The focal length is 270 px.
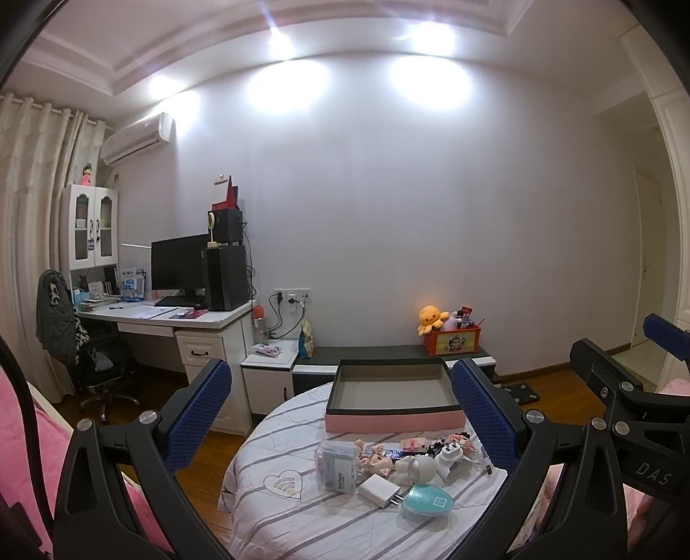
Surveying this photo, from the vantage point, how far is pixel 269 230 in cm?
162.3

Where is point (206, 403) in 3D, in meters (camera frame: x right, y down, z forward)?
(-0.050, 0.045, 0.084)

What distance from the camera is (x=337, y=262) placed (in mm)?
1618

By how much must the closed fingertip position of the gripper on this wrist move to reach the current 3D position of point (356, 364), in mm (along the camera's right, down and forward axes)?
(44, 172, 531)

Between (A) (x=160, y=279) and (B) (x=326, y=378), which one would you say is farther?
(A) (x=160, y=279)

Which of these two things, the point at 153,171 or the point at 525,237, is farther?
the point at 153,171

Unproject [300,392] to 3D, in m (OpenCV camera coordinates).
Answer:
(-0.212, 0.596, 1.364)

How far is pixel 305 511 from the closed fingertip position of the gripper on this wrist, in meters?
0.308

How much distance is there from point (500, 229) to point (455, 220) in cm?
34.5

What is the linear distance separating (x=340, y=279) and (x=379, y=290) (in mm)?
253

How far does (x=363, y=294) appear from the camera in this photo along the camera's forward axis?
1.633 metres

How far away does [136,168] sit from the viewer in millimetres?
1644

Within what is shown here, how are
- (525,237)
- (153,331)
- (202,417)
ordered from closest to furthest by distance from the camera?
1. (202,417)
2. (153,331)
3. (525,237)

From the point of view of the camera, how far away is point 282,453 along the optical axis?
0.384m

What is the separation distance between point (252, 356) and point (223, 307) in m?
0.326

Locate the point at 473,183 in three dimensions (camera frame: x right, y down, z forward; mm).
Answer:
(883, -661, 1499)

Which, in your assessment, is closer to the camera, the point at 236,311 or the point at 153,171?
the point at 236,311

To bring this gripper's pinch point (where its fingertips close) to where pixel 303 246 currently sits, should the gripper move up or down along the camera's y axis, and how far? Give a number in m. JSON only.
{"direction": "up", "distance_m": 0.267}

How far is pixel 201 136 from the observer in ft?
5.175

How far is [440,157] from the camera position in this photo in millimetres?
1495

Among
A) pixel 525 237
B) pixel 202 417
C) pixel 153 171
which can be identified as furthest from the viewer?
pixel 153 171

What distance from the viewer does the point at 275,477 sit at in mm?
325

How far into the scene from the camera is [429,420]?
16.82 inches

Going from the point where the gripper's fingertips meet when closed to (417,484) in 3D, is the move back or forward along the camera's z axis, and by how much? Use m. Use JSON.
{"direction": "forward", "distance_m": 0.146}

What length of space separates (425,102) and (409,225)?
91.2cm

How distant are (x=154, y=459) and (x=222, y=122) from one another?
2111 mm

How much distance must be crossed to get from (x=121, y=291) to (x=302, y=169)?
6.098ft
